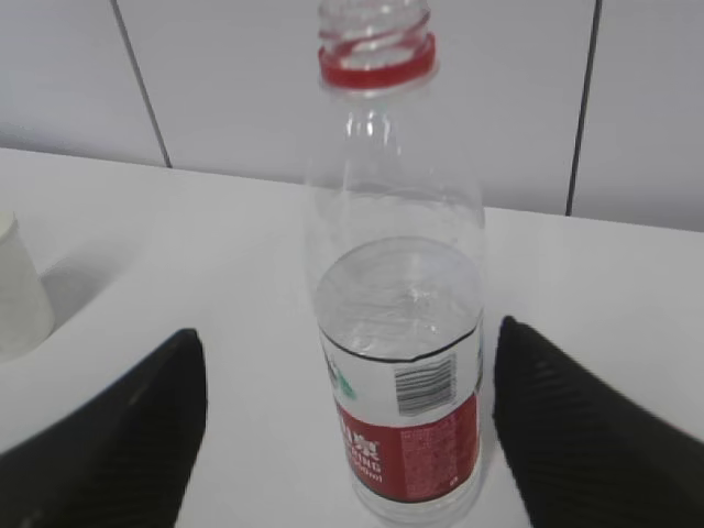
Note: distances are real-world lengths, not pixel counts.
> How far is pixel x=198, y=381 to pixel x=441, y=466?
roughly 147 millimetres
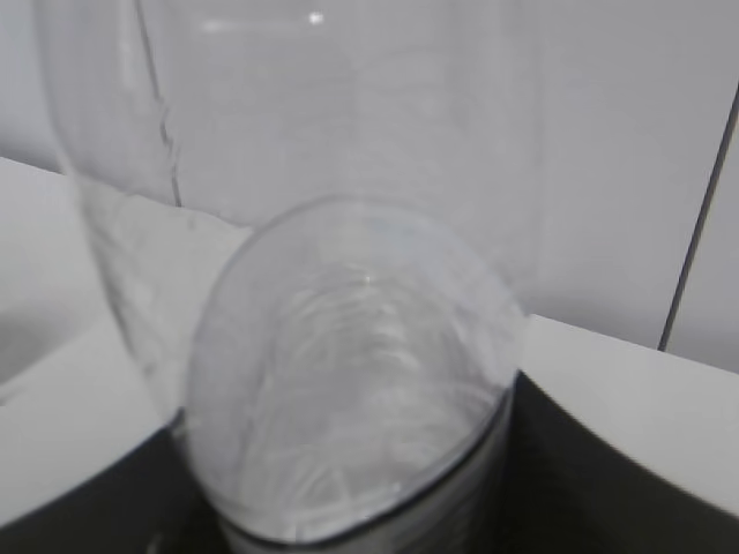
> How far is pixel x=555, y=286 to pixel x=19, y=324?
roughly 358 millimetres
